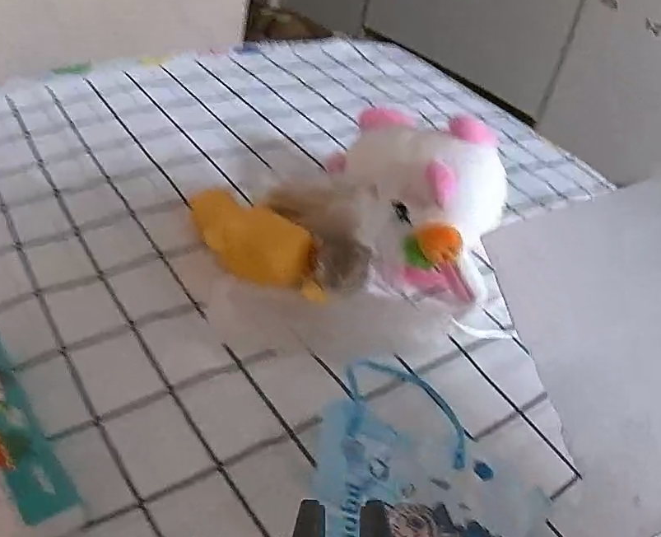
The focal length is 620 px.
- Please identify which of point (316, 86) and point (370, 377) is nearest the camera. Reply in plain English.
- Of point (316, 86) and point (370, 377), the lower depth value goes to point (370, 377).
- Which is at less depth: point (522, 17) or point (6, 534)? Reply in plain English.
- Comparing how far point (522, 17) and point (6, 534) are from the camera, the nearer is point (6, 534).
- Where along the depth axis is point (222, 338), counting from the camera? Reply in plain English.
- Measured from the camera, point (222, 338) is 0.315 meters away.
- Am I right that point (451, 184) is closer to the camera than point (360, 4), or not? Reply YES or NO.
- YES
